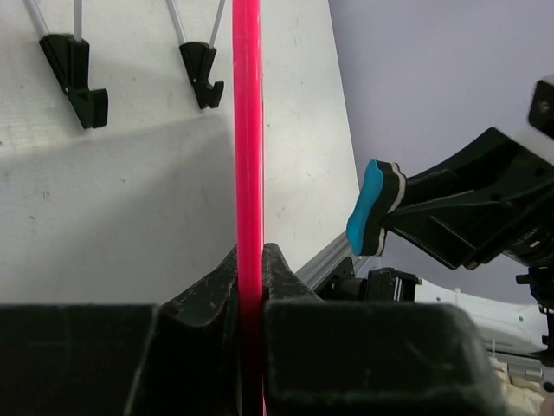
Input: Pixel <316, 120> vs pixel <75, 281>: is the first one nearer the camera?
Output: no
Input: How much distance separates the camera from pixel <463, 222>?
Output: 10 in
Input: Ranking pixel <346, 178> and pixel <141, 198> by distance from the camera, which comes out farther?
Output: pixel <346, 178>
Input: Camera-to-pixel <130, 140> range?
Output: 12 in
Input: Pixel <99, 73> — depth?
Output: 12 in
